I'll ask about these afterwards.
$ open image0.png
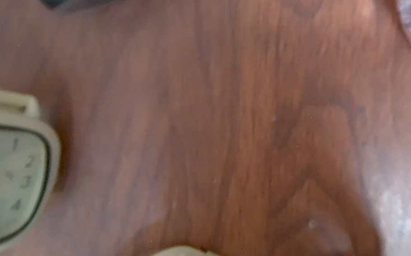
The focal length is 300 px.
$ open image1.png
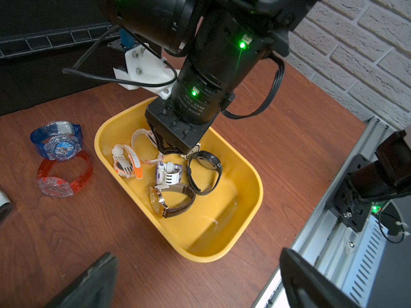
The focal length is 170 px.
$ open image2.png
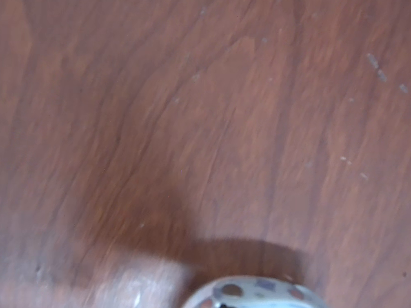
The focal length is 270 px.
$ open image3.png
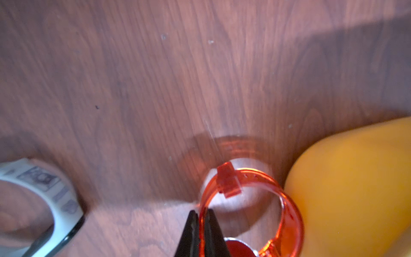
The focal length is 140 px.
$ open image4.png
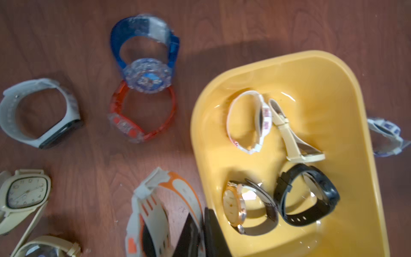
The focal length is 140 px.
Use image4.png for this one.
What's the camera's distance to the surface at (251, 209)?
Estimated at 19.2 cm.
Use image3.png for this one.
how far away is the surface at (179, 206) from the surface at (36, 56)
About 11.4 cm.
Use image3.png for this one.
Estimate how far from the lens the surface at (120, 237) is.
Roughly 10.7 cm from the viewpoint.
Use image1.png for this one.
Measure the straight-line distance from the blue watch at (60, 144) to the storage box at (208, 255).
About 24.9 cm apart.
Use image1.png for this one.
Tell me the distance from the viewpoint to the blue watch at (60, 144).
24.1 cm, roughly.
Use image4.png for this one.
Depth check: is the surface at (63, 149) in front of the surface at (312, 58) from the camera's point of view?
no
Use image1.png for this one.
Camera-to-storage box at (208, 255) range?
Its depth is about 20.5 cm.
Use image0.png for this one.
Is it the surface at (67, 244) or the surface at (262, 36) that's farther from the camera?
The surface at (67, 244) is more distant.
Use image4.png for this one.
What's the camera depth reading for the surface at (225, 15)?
Somewhere near 18.3 cm.
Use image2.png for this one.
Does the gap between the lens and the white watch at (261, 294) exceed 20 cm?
no
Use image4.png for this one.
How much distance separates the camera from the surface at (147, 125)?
I'd say 17.5 cm.
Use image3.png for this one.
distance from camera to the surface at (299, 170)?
Maybe 9.5 cm.
